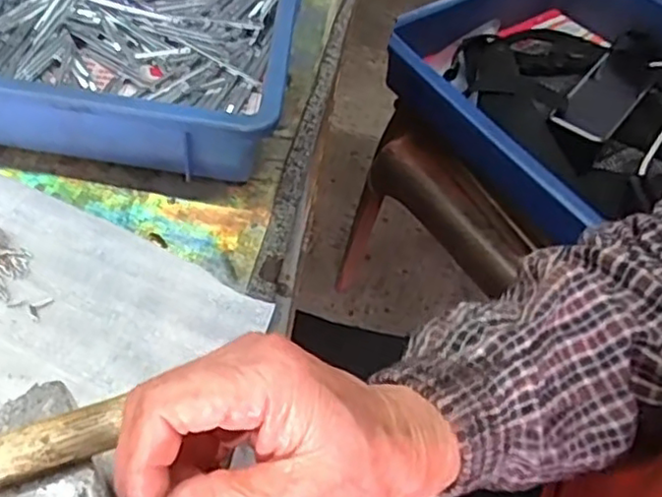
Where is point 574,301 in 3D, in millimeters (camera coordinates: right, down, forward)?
(105, 22, 322)

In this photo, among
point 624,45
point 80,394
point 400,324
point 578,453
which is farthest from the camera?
point 400,324

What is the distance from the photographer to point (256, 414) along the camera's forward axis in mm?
221

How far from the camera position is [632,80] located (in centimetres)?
70.8

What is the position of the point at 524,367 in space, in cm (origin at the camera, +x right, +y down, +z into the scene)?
(7.3, 4.5, 28.3)

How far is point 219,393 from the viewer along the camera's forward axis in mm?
218

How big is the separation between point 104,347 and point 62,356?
0.084 feet

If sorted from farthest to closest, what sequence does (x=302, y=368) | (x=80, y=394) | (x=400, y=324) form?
(x=400, y=324) → (x=80, y=394) → (x=302, y=368)

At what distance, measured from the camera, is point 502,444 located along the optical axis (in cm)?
27.7

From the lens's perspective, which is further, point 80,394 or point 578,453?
point 80,394

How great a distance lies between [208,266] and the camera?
424mm

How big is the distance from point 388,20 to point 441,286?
31.27 inches

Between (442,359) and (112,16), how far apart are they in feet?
1.374

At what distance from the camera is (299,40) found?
0.572 meters

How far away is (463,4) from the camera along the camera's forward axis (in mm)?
727

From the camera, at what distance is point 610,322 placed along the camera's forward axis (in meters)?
0.312

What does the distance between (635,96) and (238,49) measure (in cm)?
39.8

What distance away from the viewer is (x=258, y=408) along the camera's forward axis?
0.221 m

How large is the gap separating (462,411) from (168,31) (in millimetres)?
410

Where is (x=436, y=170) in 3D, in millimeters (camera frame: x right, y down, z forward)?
(109, -88, 736)

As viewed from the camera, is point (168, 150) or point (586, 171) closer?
point (168, 150)

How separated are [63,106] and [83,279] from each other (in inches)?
4.49

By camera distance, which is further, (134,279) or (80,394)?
(134,279)
